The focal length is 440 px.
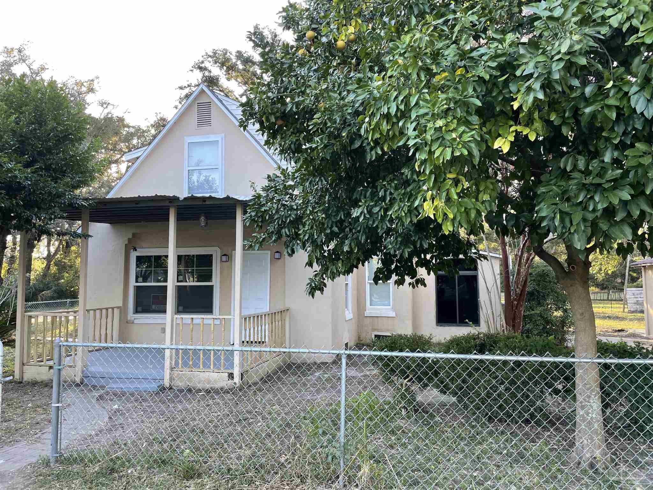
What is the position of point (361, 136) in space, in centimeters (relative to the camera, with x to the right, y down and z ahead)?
(30, -94, 384)

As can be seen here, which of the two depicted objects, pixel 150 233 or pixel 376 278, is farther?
pixel 150 233

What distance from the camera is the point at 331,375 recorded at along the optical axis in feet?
28.0

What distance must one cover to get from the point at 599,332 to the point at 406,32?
1608cm

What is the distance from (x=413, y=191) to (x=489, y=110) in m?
0.78

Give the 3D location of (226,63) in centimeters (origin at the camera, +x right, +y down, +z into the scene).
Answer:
(-505, -917, 2239)

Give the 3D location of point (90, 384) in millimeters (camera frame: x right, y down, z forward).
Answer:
(-4122, 2441, 7730)

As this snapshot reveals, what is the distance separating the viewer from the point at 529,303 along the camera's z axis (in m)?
11.1

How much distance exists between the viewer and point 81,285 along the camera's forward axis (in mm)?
7645

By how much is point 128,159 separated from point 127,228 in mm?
2833

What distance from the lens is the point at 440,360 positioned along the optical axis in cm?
527

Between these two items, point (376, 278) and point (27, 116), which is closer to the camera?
point (376, 278)

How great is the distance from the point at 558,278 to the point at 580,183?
1.95 meters

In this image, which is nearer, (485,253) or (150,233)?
(150,233)

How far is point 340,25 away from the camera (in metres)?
4.36

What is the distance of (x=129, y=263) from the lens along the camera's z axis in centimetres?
999

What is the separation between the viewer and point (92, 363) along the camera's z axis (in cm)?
833

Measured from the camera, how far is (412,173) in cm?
337

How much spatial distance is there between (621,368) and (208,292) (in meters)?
7.70

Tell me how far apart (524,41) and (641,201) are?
182 cm

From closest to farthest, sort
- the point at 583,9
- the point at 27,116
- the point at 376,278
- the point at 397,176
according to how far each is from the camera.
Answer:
the point at 583,9, the point at 397,176, the point at 376,278, the point at 27,116

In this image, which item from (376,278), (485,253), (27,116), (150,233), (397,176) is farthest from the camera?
(485,253)

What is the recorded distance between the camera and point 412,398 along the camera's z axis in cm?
545
